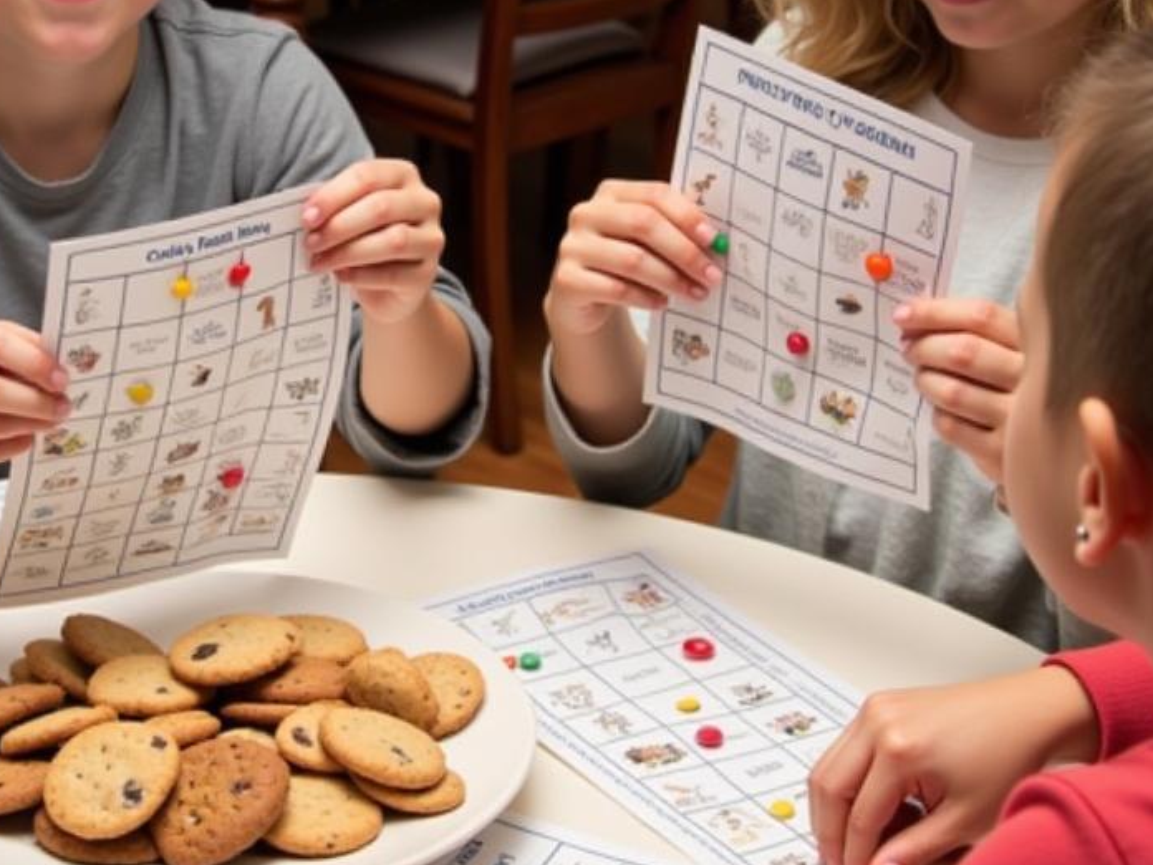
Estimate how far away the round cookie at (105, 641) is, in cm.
114.7
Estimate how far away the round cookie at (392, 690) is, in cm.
109.7
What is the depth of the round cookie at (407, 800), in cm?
103.5
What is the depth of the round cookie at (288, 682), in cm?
111.2
